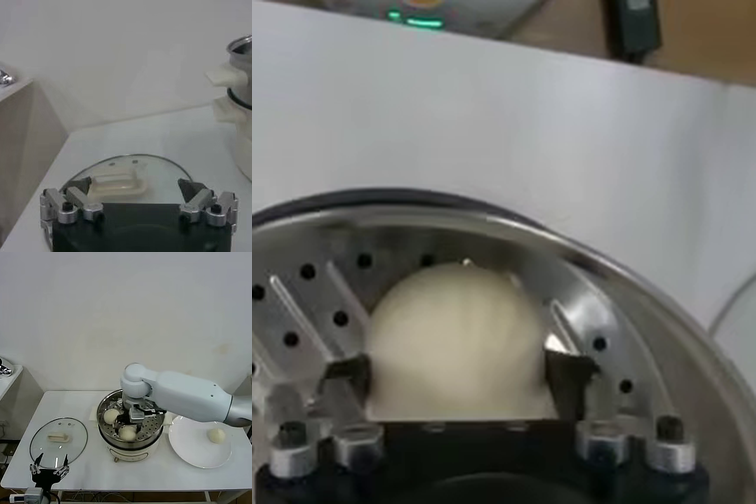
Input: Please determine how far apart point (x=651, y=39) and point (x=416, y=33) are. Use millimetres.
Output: 854
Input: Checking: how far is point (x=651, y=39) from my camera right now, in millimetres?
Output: 1115
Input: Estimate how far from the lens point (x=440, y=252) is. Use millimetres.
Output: 244
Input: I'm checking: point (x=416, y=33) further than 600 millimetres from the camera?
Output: no
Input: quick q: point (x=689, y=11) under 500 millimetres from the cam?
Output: no
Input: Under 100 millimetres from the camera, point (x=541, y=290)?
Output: no
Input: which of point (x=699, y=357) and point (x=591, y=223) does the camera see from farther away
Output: point (x=591, y=223)
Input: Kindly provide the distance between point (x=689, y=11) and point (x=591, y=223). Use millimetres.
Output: 941
